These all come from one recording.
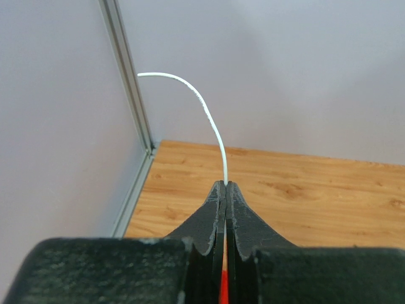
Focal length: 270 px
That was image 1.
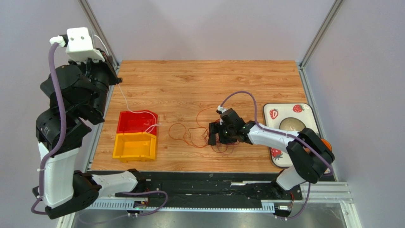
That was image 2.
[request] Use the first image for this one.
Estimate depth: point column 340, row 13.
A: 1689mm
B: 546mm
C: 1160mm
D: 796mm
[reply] B
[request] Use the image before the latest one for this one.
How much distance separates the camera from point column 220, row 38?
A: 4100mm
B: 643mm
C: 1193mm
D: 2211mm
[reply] B
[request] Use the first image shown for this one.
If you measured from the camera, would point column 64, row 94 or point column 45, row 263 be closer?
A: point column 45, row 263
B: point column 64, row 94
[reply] A
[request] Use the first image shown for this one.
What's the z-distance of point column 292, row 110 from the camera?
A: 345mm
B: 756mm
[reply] B
